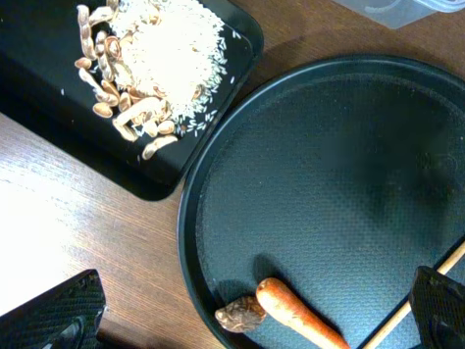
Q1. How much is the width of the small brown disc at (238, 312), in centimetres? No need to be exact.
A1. 5 centimetres.

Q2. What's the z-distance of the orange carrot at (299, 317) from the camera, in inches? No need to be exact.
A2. 13 inches.

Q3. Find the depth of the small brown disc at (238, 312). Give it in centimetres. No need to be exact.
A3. 34 centimetres.

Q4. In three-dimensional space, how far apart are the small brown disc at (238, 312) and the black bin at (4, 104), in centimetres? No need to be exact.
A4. 31 centimetres.

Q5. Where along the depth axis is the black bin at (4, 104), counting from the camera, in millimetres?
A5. 303 millimetres.

